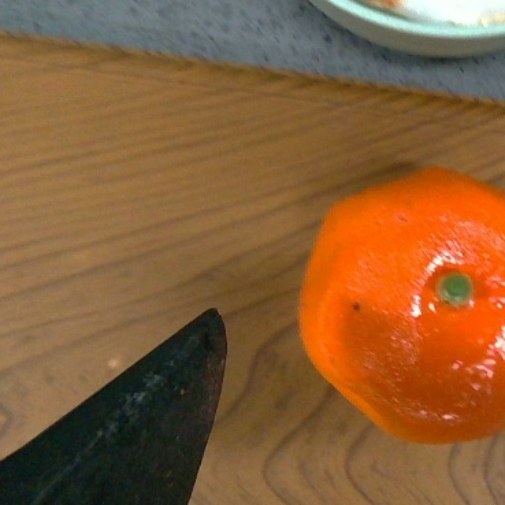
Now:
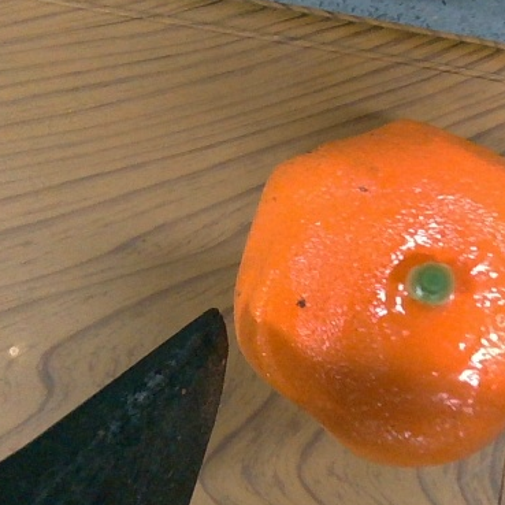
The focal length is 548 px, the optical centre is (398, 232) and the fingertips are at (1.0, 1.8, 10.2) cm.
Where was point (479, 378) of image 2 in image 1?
[496, 365]
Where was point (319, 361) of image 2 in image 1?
[368, 353]
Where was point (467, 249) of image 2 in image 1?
[483, 264]
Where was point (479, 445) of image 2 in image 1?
[500, 425]
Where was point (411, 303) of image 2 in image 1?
[440, 306]
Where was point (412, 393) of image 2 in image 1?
[443, 377]
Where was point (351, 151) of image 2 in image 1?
[391, 191]
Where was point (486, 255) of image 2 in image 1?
[498, 268]
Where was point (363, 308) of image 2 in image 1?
[403, 310]
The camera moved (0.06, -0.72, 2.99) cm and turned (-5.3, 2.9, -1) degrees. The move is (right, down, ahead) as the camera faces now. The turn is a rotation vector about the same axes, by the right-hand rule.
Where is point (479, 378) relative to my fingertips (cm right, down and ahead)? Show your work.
Match in image 1: (496, 365)
Lens distortion: small
With the camera's turn undone = (496, 365) rotated by (5.3, -2.9, 1) degrees = (464, 313)
Parallax in y = 313 − 378 = -65 px
Pixels from centre = 313 − 232 = 81 px
Depth = (focal length × move down − pixels from centre × move ahead) / parallax = (548 × (-0.72) − 81 × 2.99) / (-65) = (-394.56 − 242.19) / (-65) = -636.75 / (-65) = 9.8 cm
Right of the camera = (x − centre x) × depth / focal length = (479 − 398) × 9.8 / 548 = 1.4 cm
Down from the camera = (y − centre y) × depth / focal length = (378 − 232) × 9.8 / 548 = 2.6 cm
From the fingertips = (right, down, depth) − fingertips = (1.4, 2.6, 9.8) − (1.0, 1.8, 10.2) = (0.4, 0.8, -0.4) cm
Would closing now pinch that exact spot? yes
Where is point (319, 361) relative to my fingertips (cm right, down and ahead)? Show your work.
Match in image 1: (368, 353)
Lens distortion: small
With the camera's turn undone = (368, 353) rotated by (5.3, -2.9, 1) degrees = (339, 300)
Parallax in y = 300 − 361 = -61 px
Pixels from centre = 300 − 232 = 68 px
Depth = (focal length × move down − pixels from centre × move ahead) / parallax = (548 × (-0.72) − 68 × 2.99) / (-61) = (-394.56 − 203.32) / (-61) = -597.88 / (-61) = 9.8 cm
Right of the camera = (x − centre x) × depth / focal length = (319 − 398) × 9.8 / 548 = -1.4 cm
Down from the camera = (y − centre y) × depth / focal length = (361 − 232) × 9.8 / 548 = 2.3 cm
From the fingertips = (right, down, depth) − fingertips = (-1.4, 2.3, 9.8) − (1.0, 1.8, 10.2) = (-2.4, 0.5, -0.4) cm
Would closing now pinch that exact spot? maybe
